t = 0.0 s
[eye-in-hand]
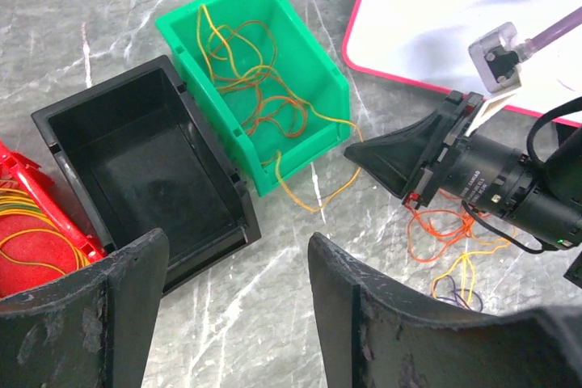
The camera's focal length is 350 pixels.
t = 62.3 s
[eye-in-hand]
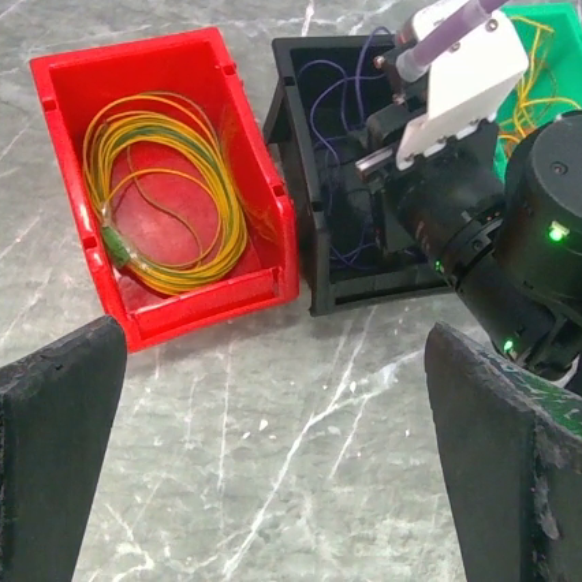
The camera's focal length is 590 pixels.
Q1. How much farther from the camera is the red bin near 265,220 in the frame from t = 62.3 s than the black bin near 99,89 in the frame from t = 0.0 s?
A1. 9.6 centimeters

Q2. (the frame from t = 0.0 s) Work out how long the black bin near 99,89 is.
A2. around 18.3 centimeters

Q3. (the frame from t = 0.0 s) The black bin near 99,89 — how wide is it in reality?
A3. around 11.9 centimeters

